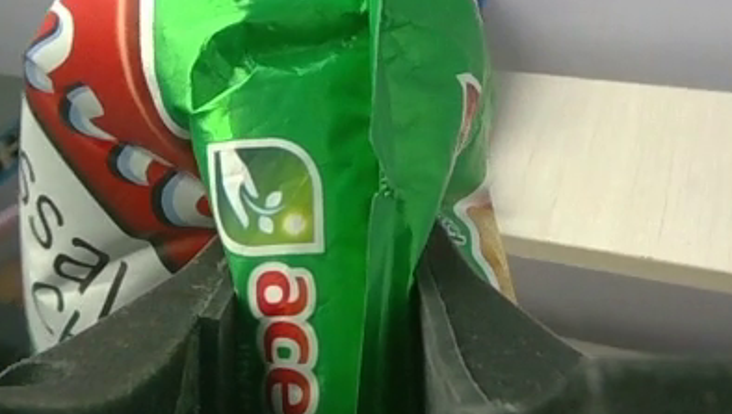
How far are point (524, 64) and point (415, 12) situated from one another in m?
0.566

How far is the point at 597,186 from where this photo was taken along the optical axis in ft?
1.679

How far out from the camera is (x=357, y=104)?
103 millimetres

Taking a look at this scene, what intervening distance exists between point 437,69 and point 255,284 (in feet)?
0.130

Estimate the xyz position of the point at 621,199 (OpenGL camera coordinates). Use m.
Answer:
(0.158, 0.005, -0.500)

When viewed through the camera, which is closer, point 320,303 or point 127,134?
point 320,303

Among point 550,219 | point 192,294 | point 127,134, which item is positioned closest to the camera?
point 192,294

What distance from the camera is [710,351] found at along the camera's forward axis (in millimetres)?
755

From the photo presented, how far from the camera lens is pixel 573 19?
61.9 centimetres

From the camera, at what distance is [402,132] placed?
108 mm

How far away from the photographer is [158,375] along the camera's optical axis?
7.2cm

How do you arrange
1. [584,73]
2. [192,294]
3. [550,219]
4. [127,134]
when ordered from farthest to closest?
1. [584,73]
2. [550,219]
3. [127,134]
4. [192,294]

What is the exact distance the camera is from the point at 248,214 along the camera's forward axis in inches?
4.03

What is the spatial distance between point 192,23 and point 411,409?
58 mm

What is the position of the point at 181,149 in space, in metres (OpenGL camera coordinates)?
(-0.028, 0.009, -0.124)

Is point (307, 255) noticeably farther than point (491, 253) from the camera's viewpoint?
No

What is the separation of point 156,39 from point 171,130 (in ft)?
0.046

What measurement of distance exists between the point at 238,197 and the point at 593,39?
571 millimetres

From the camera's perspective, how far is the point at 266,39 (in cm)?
10.4

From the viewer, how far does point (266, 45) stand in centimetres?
10.5

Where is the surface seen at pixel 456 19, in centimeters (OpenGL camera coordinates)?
(1.3, 2.8, -11.8)

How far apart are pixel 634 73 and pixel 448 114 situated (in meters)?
0.556

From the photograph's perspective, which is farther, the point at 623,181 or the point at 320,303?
the point at 623,181
